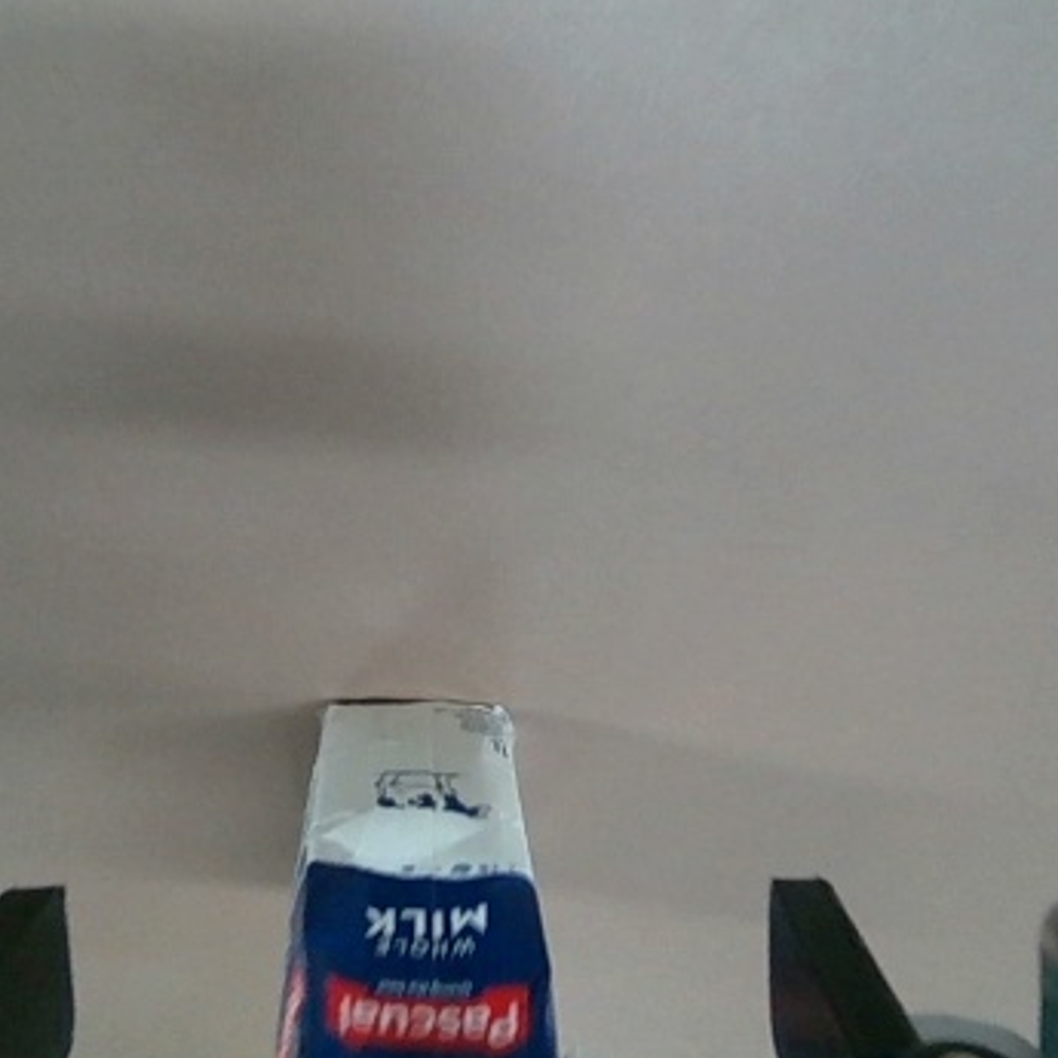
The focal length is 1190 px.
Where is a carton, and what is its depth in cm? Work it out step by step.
Pixel: (418, 1038)
Endpoints: (292, 949), (544, 949)
Apparent span = 544 − 292 = 252 px
Real span ≈ 7.1 cm
Distance from the camera = focal length × real span / apparent span = 1190 × 7.1 / 252 = 33.5 cm
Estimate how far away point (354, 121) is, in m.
0.390
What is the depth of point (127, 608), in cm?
45.1
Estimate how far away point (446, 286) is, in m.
0.411
